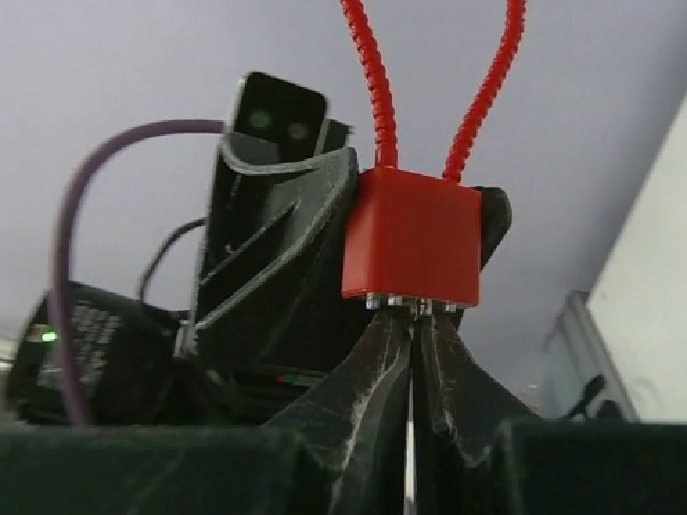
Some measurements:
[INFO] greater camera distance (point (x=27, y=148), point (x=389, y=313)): point (x=27, y=148)
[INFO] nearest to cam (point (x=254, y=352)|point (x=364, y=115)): point (x=254, y=352)
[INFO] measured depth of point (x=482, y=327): 722 millimeters
